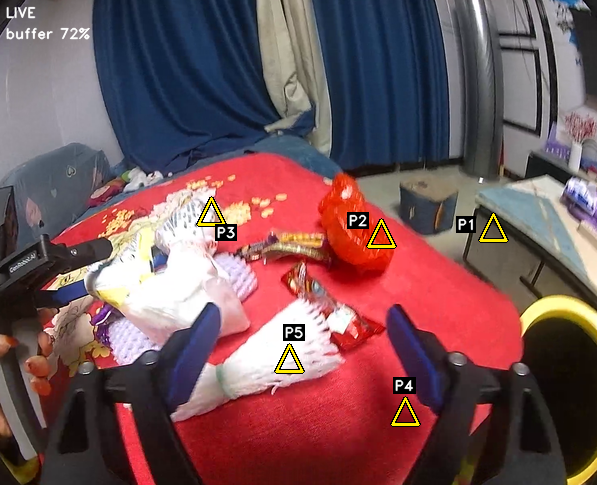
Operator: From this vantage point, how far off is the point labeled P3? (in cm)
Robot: 22.6
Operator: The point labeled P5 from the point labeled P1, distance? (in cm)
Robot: 77.6
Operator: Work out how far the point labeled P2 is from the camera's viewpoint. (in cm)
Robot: 19.5
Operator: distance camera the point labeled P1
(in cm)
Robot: 58.9
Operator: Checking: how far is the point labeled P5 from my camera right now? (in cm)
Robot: 11.7
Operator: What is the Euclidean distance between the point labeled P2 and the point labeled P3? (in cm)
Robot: 15.7
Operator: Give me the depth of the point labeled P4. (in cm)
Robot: 11.3
